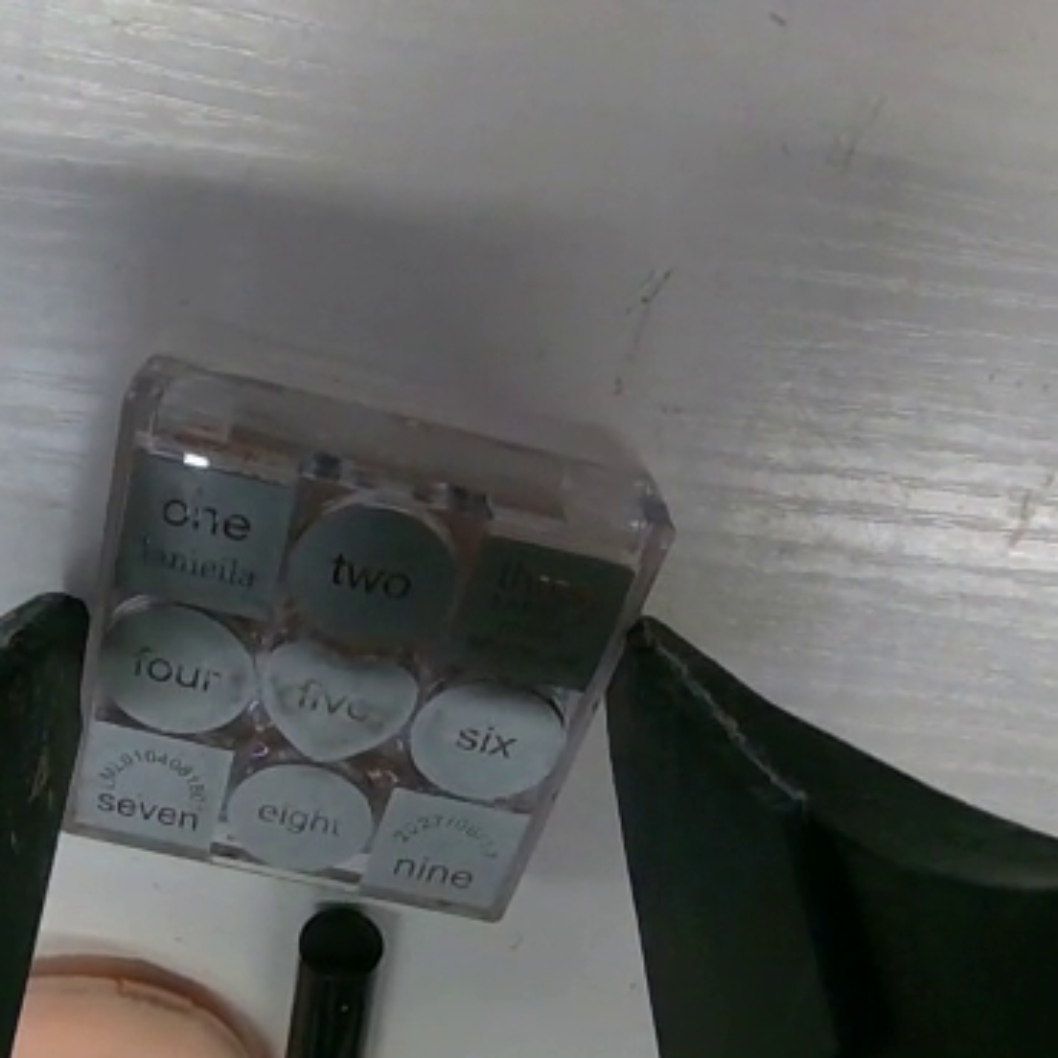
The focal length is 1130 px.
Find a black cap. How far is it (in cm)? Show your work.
Location: (343, 944)
Edge pixels: (294, 1011), (365, 1020)
Size in the image = sqrt((365 - 294)^2 + (1020 - 1011)^2) = 72 px
Real size ≈ 1.2 cm
Distance = focal length * real size / size in the image = 1130 * 1.2 / 72 = 18.8 cm
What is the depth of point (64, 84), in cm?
11.9
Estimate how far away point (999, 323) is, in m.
0.128
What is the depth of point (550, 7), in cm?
11.4
